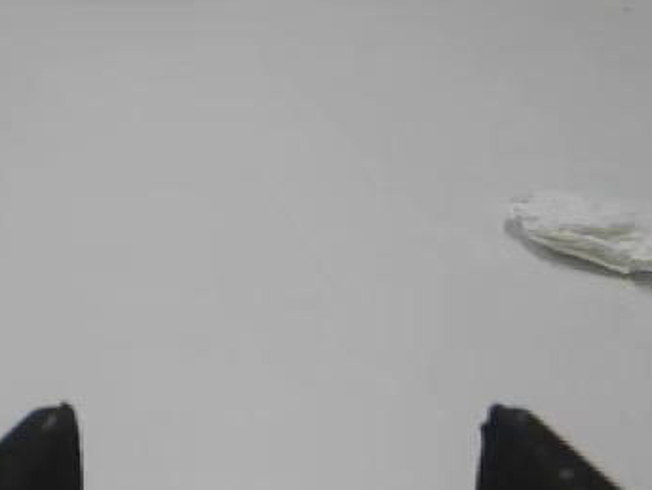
Between point 183,437 and point 240,46, the object deeper in the scene is point 240,46.
Taking depth into account, point 244,451 and point 196,261 are 11 cm apart.
From the lens, point 6,76 is about 56 cm away.
The camera is separated from point 451,422 by 40 cm.
The photo places point 554,103 at a depth of 55 cm.
The distance between the lens and point 244,451 is 39 cm.
The segment joining point 183,437 and point 6,76 has a length of 28 cm.
The depth of point 196,261 is 46 cm.
